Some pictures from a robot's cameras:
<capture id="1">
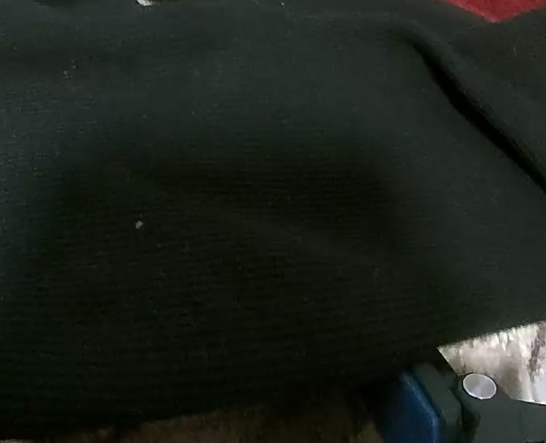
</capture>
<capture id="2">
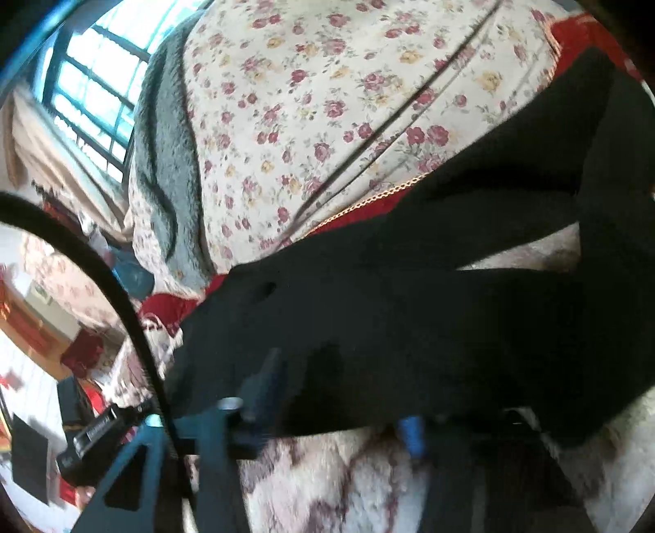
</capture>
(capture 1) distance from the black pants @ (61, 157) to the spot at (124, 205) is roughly 0.7 in
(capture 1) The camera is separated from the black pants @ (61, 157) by 3.8 in.
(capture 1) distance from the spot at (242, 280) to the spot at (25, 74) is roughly 3.1 in
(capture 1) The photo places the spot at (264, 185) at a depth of 4.4 in.
